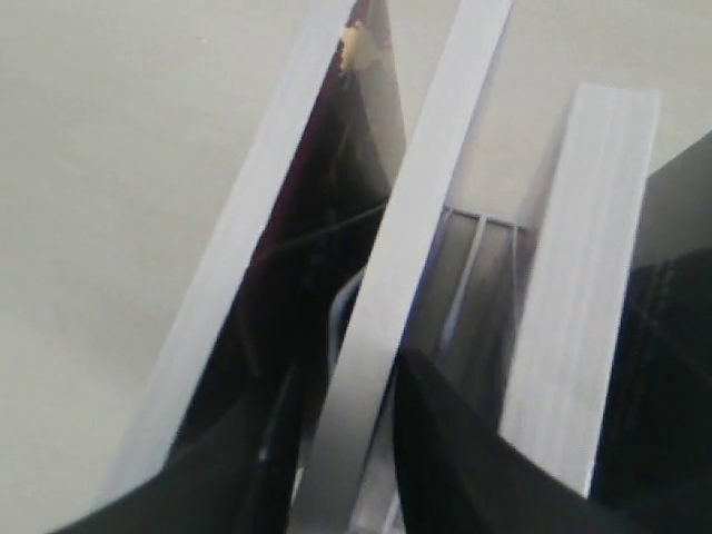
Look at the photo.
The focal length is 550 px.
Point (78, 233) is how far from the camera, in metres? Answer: Approximately 0.368 metres.
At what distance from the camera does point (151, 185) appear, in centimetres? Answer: That's 37.2 centimetres.
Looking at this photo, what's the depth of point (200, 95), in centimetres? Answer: Roughly 38.9 centimetres.
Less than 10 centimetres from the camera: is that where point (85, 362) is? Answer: nope
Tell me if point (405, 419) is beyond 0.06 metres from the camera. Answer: yep
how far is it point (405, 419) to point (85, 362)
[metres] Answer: 0.298 metres
